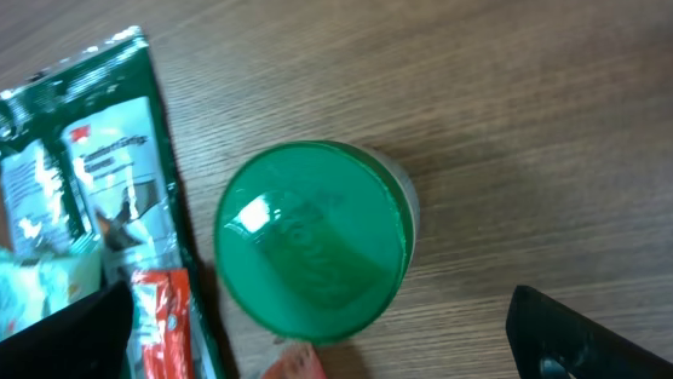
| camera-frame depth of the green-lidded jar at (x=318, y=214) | 5 inches |
